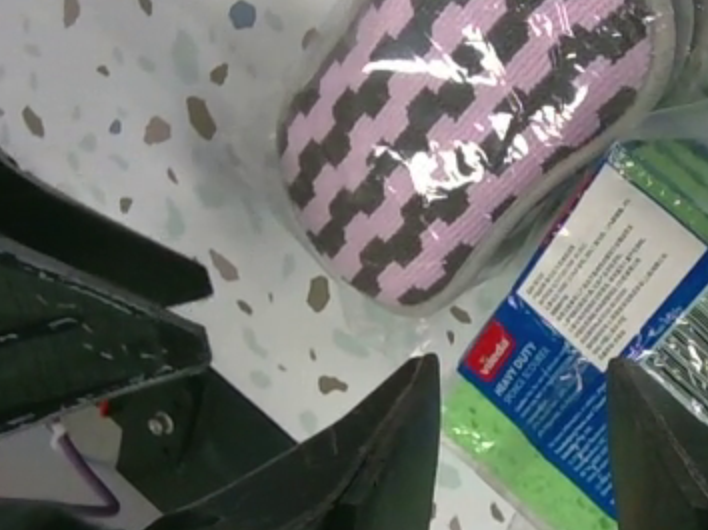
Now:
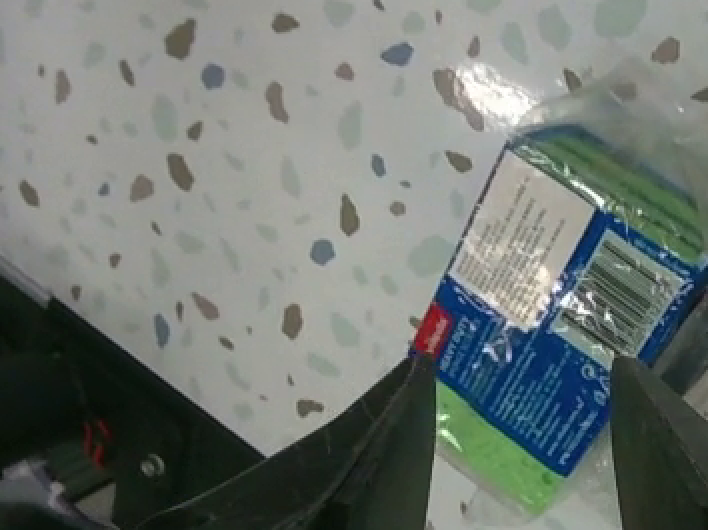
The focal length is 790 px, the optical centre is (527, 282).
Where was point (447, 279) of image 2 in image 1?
[514, 297]
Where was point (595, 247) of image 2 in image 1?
[700, 290]
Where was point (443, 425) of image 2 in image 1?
[489, 447]
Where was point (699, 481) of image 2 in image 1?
on the gripper
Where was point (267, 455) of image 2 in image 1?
[283, 426]
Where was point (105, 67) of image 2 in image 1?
out of view
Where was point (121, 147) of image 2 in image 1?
[134, 82]
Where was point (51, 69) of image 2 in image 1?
out of view
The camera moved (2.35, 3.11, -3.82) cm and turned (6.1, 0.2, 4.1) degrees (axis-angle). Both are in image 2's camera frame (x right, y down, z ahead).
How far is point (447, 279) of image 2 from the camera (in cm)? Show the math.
Same point in image 1: (514, 297)
Lens distortion: small
Corrected for the turn = (514, 297) rotated by (-6.1, -0.2, -4.1) degrees = (515, 383)
Parallax in y = 383 − 279 = 104 px
Pixels from centre = 383 − 282 = 101 px
Depth = (focal length × move down − pixels from centre × move ahead) / parallax = (790 × 3.11 − 101 × (-3.82)) / 104 = (2456.9 − (-385.82)) / 104 = 2842.72 / 104 = 27.3 cm
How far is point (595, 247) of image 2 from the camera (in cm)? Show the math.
Same point in image 1: (700, 290)
Lens distortion: small
Corrected for the turn = (700, 290) rotated by (-6.1, -0.2, -4.1) degrees = (701, 362)
Parallax in y = 362 − 247 = 115 px
Pixels from centre = 362 − 282 = 80 px
Depth = (focal length × move down − pixels from centre × move ahead) / parallax = (790 × 3.11 − 80 × (-3.82)) / 115 = (2456.9 − (-305.6)) / 115 = 2762.5 / 115 = 24.0 cm
